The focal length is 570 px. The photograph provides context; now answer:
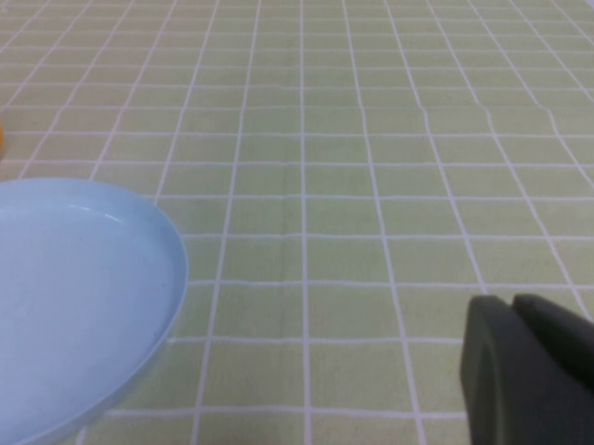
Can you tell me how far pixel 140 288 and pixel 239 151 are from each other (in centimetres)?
14.0

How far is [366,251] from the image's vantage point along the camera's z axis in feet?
1.07

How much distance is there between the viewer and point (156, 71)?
0.49 m

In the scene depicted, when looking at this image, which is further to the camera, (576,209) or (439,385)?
(576,209)

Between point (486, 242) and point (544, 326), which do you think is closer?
point (544, 326)

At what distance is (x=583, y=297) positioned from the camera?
30.9cm

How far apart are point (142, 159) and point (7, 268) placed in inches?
4.71

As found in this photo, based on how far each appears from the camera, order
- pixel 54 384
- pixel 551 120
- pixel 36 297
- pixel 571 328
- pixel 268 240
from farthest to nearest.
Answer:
pixel 551 120
pixel 268 240
pixel 36 297
pixel 54 384
pixel 571 328

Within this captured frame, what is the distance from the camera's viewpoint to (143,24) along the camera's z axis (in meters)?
0.56

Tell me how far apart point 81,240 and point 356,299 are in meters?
0.16

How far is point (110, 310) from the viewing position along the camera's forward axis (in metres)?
0.28

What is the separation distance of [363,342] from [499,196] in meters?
0.16

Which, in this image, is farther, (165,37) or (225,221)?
(165,37)

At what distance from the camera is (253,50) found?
0.53 m

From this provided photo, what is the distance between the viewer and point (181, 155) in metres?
0.39

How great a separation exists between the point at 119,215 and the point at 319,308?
0.424ft

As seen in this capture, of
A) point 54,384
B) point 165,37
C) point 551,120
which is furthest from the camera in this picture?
point 165,37

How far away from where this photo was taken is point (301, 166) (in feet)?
1.27

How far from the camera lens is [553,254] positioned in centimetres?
33.3

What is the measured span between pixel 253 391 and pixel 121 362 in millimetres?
62

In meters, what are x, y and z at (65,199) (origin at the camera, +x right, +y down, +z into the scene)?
(-0.137, -0.014, 0.337)

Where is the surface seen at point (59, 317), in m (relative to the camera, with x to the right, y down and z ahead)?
(-0.116, 0.046, 0.280)

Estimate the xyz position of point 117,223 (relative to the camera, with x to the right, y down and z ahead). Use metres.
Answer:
(-0.103, 0.001, 0.329)
